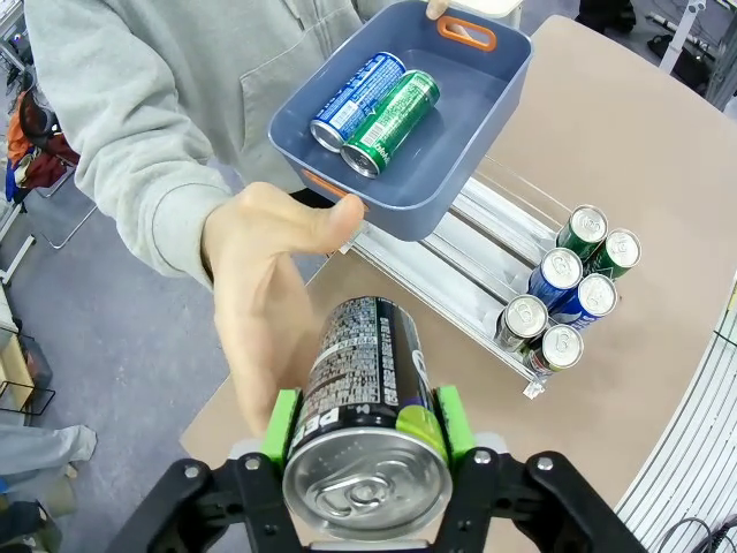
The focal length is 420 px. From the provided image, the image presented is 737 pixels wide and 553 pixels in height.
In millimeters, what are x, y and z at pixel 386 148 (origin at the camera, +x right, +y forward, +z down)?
(18, 435, -143)

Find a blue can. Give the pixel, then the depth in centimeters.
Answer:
(356, 98), 44.3 centimeters

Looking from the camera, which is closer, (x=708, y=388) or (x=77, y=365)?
(x=708, y=388)

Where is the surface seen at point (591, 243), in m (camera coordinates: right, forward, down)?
(0.275, 0.464, -0.045)

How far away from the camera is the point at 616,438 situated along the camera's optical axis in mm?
506

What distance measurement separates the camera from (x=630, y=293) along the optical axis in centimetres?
56.6

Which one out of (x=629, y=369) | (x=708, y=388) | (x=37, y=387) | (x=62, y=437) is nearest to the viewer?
(x=629, y=369)

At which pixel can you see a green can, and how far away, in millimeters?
(392,121), 435 millimeters

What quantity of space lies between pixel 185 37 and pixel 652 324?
2.507 ft

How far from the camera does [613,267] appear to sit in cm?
45.7

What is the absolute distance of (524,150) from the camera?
667mm

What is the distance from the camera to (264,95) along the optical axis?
1.692 feet

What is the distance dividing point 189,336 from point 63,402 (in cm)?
85.5

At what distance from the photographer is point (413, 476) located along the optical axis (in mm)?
105

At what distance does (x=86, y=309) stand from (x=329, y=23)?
192.9 cm

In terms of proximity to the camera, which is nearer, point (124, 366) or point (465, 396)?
point (465, 396)

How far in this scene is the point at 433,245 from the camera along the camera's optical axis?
635mm

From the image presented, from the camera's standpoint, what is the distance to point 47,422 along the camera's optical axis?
5.215 ft

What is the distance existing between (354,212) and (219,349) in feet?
5.045
